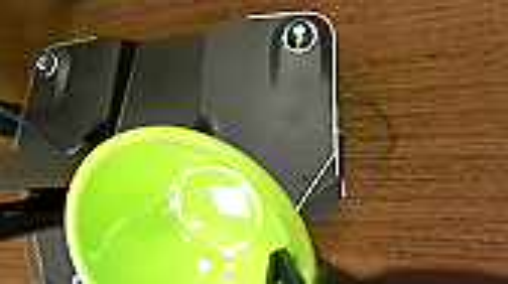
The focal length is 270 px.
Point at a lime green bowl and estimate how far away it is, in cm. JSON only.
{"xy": [182, 216], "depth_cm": 17.2}
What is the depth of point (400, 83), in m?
0.585
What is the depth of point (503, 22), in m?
0.580
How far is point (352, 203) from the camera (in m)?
0.578
